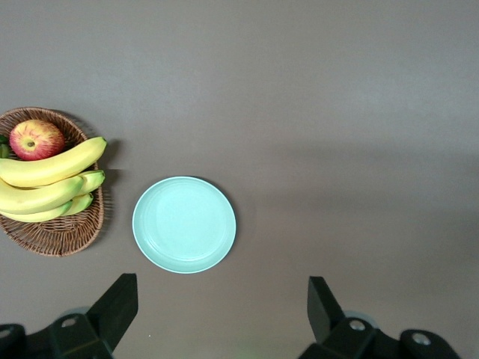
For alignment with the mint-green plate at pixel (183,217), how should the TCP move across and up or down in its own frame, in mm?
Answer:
left 106 millimeters, then down 42 millimeters
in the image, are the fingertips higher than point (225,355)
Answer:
yes
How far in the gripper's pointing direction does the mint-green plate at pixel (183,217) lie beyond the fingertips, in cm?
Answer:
40.9 centimeters
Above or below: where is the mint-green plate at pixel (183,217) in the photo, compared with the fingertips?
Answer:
above
